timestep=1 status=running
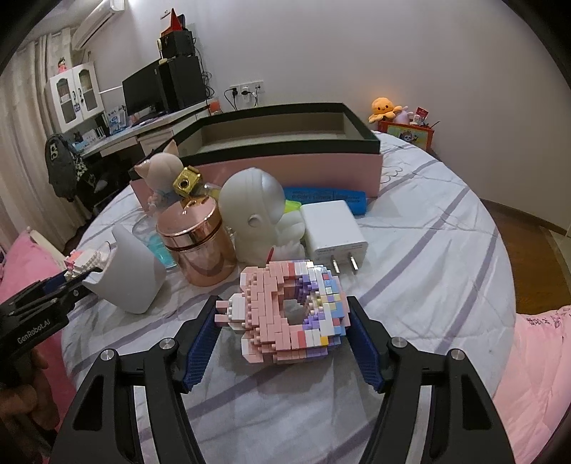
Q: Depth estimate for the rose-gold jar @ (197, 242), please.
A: 12.7 cm.
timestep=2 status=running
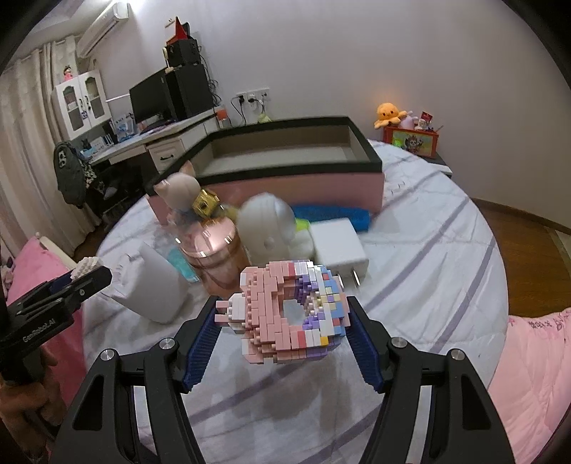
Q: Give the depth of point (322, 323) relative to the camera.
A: 8.9 cm.
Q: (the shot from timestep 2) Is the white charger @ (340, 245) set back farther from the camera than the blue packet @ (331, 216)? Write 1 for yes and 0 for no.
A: 0
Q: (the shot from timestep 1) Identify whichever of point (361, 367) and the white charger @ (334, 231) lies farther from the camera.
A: The white charger @ (334, 231).
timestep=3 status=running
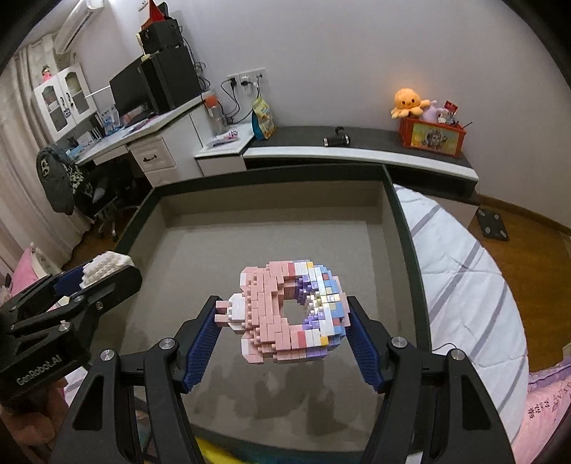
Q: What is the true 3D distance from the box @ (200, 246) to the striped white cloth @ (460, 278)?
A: 27.4 cm.
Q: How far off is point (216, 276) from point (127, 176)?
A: 183.2 cm.
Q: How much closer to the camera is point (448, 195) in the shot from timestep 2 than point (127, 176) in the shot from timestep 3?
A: 122.2 cm.
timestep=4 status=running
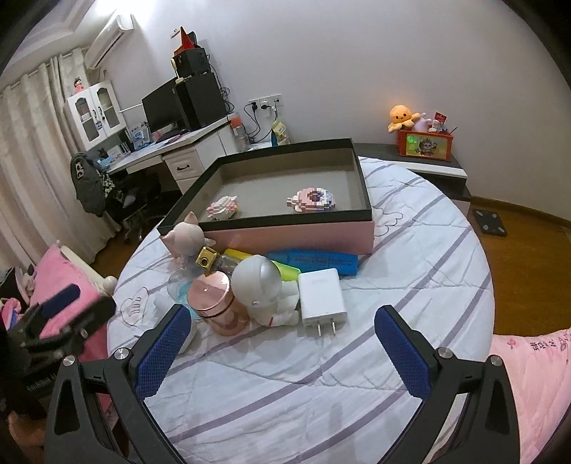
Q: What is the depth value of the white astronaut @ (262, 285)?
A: 16.7 cm.
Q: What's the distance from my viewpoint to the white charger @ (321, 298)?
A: 18.5 cm.
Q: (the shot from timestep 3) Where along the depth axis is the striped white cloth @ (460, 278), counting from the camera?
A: 15.4 cm.
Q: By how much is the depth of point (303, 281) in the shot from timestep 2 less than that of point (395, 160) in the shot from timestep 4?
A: 89.9 cm.
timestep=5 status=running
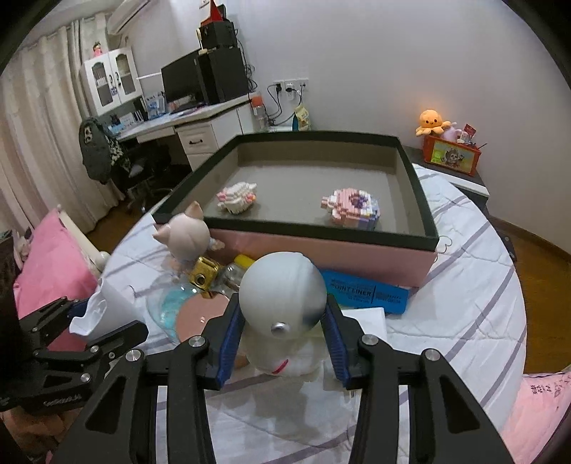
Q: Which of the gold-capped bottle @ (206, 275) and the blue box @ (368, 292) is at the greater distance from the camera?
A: The blue box.
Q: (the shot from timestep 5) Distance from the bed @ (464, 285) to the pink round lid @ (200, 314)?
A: 22.9 cm.
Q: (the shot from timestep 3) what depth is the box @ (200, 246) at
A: 23.9 cm.
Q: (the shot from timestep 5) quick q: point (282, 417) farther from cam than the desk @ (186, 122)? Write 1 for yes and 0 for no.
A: 0
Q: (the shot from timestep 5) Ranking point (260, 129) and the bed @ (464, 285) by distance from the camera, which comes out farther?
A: Point (260, 129).
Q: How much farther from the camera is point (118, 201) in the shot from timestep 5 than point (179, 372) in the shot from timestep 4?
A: 183.2 cm.
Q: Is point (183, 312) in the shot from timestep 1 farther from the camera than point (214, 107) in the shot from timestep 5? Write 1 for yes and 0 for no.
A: 0
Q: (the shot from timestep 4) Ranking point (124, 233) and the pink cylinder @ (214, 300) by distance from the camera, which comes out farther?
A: Point (124, 233).
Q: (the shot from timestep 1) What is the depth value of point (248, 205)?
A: 12.1 cm.
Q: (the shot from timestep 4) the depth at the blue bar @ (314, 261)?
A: 22.7 cm.
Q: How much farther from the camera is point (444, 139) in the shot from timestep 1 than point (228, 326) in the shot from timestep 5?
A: 94.6 cm.
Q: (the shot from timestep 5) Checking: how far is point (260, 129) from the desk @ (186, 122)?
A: 50.2 cm.
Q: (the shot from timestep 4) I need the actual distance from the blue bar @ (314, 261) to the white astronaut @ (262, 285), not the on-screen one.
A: 7.9 cm.
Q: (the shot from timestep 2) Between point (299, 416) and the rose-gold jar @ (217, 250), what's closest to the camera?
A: Point (299, 416).
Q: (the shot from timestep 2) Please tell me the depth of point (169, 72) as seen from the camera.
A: 89.4 cm.
